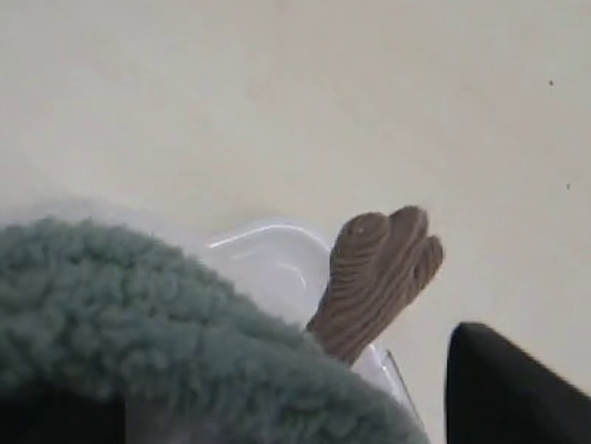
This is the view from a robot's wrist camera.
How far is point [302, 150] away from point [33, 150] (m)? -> Around 0.121 meters
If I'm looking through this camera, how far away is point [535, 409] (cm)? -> Around 9.0 centimeters
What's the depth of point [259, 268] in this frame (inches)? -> Around 12.8 inches
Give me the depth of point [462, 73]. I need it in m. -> Around 0.363 meters
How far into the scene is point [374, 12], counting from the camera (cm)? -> Around 36.2 centimeters
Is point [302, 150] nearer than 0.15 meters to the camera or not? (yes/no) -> No
